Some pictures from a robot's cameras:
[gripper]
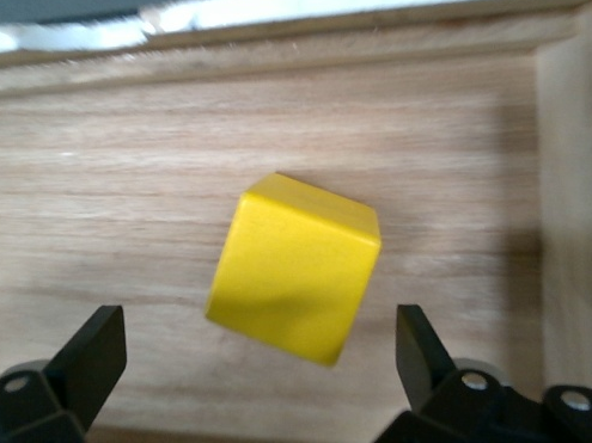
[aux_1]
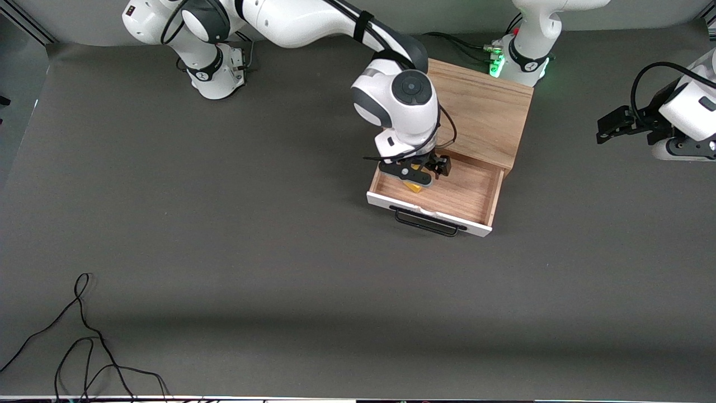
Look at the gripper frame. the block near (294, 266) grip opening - 2 inches
